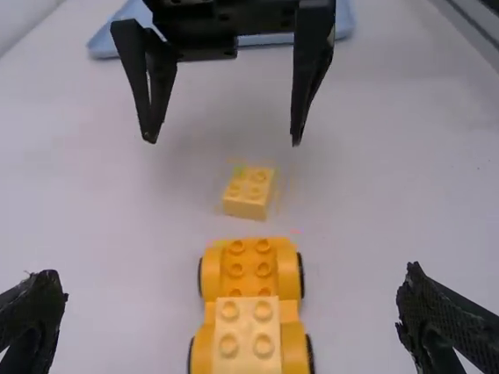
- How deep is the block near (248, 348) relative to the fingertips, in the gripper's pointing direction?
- 34 millimeters
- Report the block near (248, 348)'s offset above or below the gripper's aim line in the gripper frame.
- down by 71 millimeters
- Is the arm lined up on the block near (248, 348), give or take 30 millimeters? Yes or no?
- no
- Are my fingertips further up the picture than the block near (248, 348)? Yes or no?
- yes
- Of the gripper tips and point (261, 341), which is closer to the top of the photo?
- the gripper tips
